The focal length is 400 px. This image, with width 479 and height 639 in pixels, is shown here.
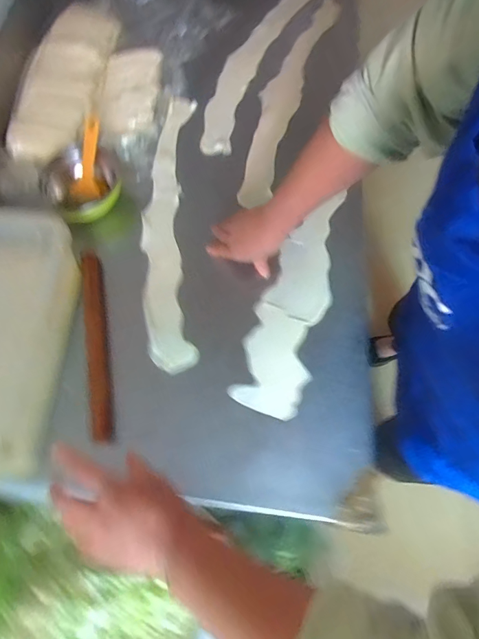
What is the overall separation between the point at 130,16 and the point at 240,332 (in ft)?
2.559

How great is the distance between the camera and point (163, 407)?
576 mm

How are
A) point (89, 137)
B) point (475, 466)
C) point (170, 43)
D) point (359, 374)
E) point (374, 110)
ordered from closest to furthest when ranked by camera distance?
point (374, 110) → point (475, 466) → point (359, 374) → point (89, 137) → point (170, 43)

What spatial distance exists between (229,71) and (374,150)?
538 millimetres

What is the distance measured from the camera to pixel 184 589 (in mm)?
313

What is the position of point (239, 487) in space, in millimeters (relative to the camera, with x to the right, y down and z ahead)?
(-2, 219, 542)

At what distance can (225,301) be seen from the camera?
2.090ft

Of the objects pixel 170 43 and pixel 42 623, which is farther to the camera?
pixel 170 43

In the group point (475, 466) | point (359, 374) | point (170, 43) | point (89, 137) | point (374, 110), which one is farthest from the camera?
point (170, 43)

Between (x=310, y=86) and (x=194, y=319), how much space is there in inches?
21.01

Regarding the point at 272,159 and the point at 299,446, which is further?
the point at 272,159

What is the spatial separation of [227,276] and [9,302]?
331 millimetres

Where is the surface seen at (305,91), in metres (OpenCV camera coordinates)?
(0.130, -0.455, 0.764)

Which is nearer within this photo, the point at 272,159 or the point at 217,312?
the point at 217,312

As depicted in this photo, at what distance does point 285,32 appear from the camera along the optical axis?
32.17 inches

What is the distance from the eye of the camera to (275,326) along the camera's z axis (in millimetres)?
613

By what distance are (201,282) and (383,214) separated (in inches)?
28.18

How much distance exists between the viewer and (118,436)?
552 millimetres

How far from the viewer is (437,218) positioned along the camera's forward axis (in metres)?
0.229

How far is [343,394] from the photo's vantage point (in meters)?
0.586

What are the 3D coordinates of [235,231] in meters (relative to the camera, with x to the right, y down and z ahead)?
(-0.007, -0.133, 0.589)

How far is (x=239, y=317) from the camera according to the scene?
0.620m

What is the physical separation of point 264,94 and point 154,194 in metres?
0.307
